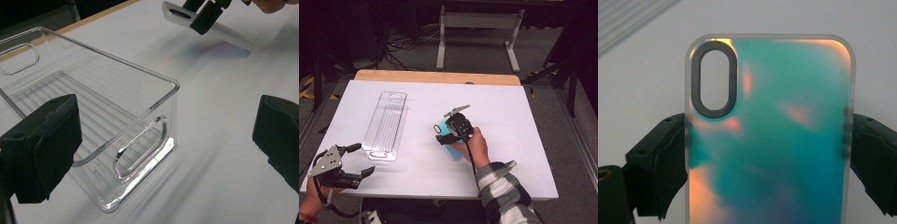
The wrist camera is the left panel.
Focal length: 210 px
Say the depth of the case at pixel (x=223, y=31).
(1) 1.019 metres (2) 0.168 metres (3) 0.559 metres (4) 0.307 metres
(4)

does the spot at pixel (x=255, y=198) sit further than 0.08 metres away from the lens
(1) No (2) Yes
(2)

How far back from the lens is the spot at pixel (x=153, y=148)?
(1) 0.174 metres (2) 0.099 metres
(1)

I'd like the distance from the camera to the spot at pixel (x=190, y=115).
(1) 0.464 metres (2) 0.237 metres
(2)

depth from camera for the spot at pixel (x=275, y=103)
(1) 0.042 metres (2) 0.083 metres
(2)

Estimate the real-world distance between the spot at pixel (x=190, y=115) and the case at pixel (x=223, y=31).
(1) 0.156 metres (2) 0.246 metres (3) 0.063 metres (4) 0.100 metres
(1)

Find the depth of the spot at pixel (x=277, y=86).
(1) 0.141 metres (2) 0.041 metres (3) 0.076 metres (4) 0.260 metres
(4)

